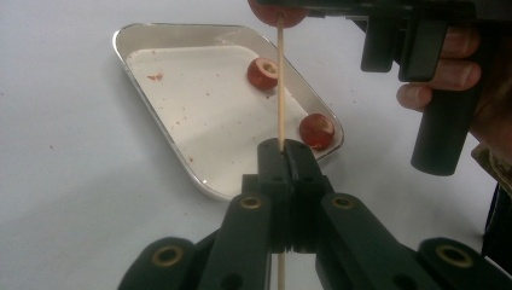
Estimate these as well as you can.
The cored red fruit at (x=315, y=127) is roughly 2.7 centimeters across.
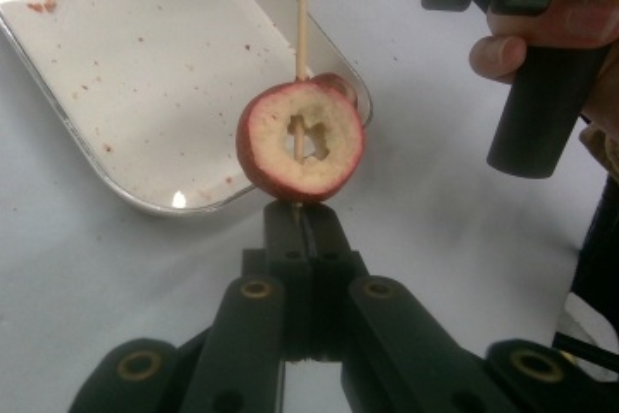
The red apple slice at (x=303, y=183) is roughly 3.0 centimeters across.
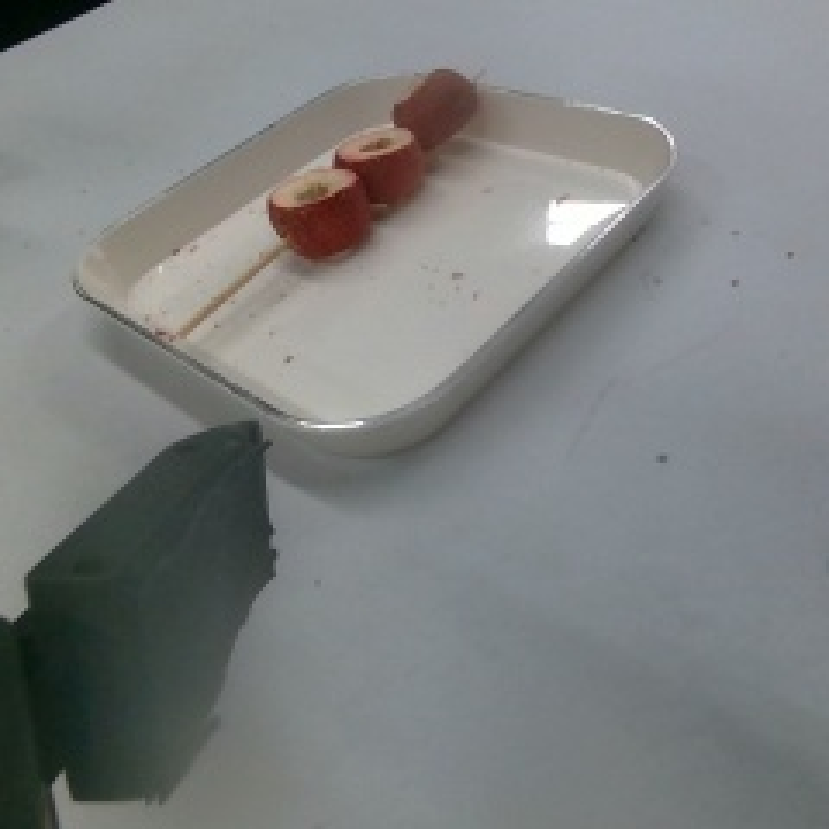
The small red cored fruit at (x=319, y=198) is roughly 2.9 centimeters across.
